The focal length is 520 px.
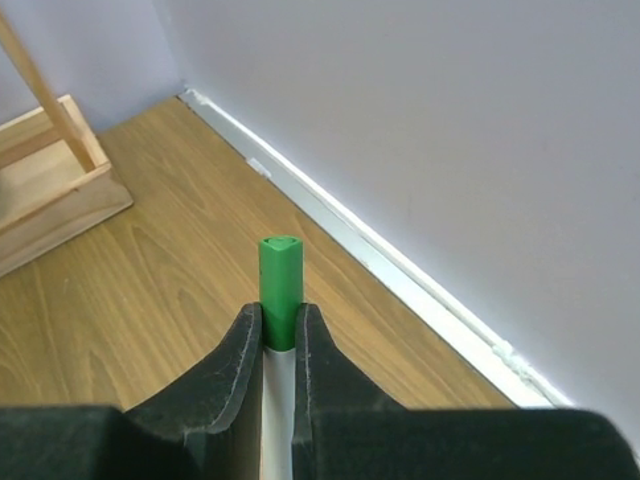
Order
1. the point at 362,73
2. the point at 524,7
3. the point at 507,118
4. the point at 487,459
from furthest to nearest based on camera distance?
the point at 362,73 > the point at 507,118 > the point at 524,7 > the point at 487,459

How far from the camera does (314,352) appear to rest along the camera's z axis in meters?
0.104

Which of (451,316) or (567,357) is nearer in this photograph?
(567,357)

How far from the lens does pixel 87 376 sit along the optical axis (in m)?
0.432

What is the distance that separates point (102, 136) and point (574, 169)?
24.81 inches

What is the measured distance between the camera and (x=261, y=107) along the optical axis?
0.579 metres

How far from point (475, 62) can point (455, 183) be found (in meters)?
0.091

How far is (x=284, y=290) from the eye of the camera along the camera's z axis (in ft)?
0.436

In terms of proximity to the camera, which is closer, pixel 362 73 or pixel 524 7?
pixel 524 7

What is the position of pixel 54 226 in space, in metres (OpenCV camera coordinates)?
(-0.284, -0.014, 0.545)

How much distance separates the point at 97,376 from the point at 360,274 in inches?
9.47

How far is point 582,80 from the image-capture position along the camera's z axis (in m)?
0.224

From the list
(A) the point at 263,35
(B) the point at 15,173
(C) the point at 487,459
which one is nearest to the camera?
(C) the point at 487,459

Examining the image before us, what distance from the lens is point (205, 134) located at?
66.0 centimetres

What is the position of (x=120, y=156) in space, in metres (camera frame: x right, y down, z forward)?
(-0.257, -0.108, 0.663)

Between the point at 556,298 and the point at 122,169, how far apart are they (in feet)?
1.707

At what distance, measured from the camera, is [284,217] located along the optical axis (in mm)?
523

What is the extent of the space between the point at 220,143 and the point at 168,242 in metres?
0.166

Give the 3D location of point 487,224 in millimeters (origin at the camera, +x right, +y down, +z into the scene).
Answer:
(107, -10, 337)

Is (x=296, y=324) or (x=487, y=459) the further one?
(x=296, y=324)

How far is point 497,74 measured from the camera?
26.3 centimetres

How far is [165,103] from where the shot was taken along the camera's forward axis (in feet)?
2.413

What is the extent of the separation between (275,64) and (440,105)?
0.222 metres
